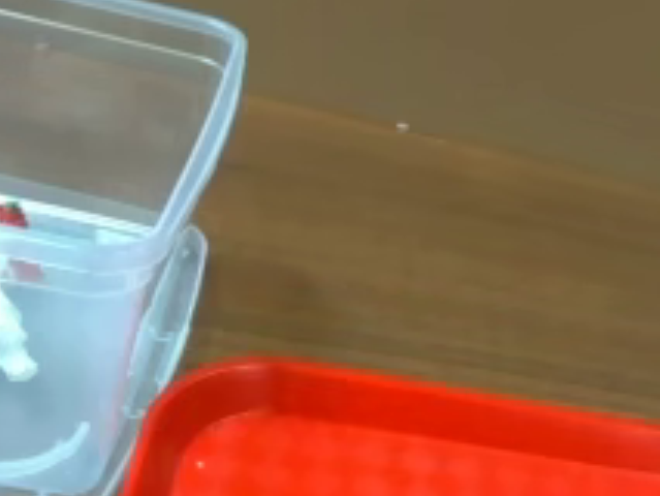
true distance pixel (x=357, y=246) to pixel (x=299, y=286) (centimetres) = 5.0
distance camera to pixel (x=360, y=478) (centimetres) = 34.7
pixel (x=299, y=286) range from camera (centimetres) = 44.7
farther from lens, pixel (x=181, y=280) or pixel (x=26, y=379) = pixel (x=181, y=280)
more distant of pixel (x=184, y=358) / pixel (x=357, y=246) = pixel (x=357, y=246)
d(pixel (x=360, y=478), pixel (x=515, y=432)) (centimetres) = 6.4
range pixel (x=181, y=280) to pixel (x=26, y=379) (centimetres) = 13.1
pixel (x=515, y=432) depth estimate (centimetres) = 37.1
